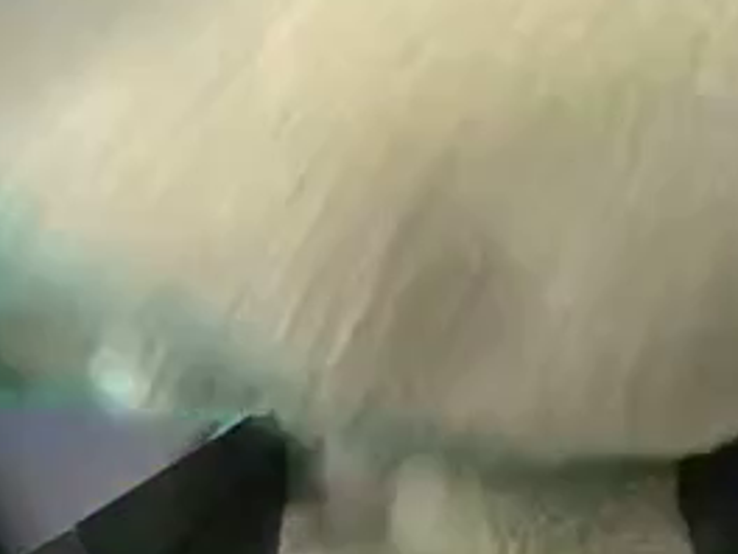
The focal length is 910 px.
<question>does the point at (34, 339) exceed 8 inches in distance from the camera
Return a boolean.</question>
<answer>False</answer>
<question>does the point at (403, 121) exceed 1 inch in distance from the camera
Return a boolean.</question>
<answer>True</answer>
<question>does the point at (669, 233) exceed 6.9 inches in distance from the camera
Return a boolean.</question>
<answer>False</answer>
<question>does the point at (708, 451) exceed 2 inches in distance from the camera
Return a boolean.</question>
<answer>True</answer>
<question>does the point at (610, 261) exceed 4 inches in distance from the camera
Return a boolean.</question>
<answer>False</answer>
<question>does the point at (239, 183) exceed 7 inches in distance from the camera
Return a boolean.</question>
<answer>False</answer>
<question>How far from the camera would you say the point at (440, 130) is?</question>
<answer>3.1 inches.</answer>
